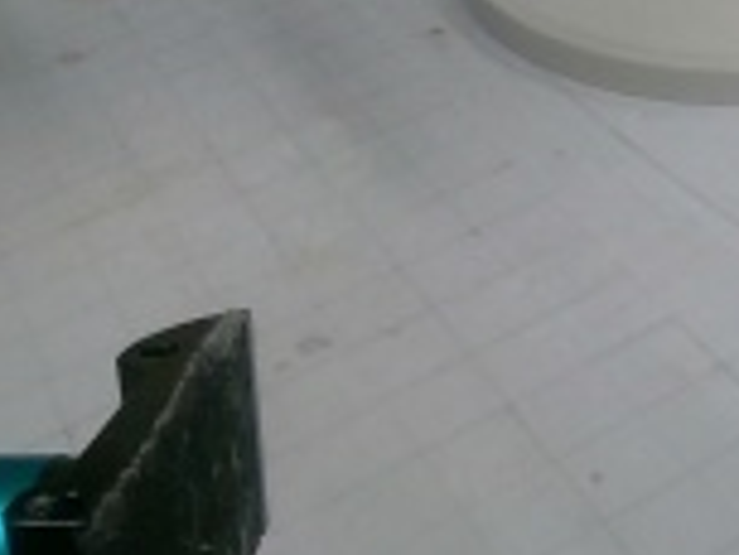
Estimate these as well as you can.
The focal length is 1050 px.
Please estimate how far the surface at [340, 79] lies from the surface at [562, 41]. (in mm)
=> 75 millimeters
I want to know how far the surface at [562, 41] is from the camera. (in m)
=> 0.333 meters
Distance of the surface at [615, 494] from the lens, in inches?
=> 8.7 inches
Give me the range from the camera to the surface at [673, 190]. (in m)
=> 0.288 meters
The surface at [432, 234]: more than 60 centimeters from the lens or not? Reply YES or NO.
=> NO
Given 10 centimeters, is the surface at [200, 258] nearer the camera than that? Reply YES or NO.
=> NO
